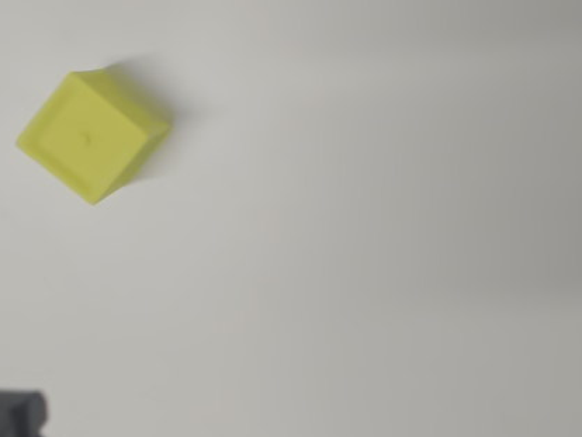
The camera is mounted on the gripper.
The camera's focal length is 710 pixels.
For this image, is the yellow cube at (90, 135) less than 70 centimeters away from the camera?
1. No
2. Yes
2.
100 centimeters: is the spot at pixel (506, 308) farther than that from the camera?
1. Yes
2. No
2.
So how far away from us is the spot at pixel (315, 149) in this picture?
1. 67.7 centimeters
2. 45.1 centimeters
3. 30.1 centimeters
2.
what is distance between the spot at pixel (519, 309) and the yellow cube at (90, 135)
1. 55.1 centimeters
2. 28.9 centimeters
2.
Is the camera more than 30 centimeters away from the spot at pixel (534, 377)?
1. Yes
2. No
1.
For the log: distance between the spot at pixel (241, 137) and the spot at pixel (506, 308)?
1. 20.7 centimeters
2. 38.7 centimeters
1.
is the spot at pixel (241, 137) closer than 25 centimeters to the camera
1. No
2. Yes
1.
